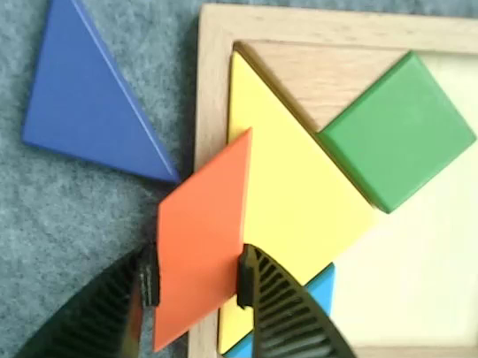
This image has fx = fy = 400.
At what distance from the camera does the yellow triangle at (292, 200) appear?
12.1 cm
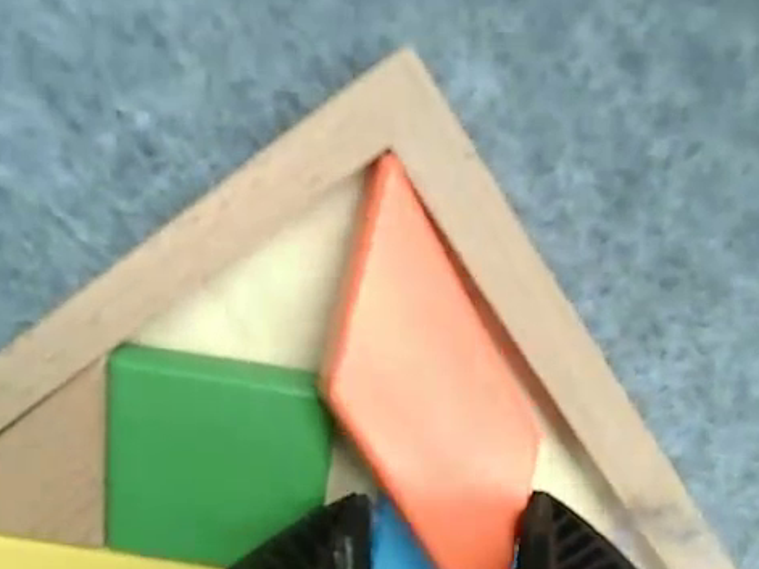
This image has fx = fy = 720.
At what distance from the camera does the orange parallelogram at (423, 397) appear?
10.8 cm
